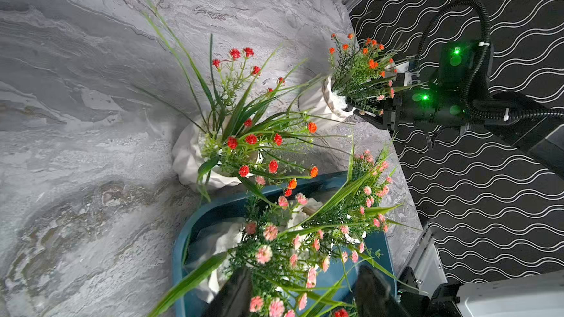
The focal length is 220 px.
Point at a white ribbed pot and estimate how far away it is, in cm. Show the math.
Position in the image: (321, 102)
Opposite edges: (312, 88), (336, 123)
Size in the image = √((336 - 312)² + (123 - 88)²) = 42 px
Physical size ≈ 8.3 cm
Depth = focal length · physical size / size in the image = 220 · 8.3 / 42 = 43.5 cm
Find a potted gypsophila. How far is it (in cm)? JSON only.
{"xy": [231, 144], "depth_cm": 15.6}
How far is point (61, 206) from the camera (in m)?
0.202
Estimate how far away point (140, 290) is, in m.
0.225
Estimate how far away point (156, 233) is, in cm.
24.5
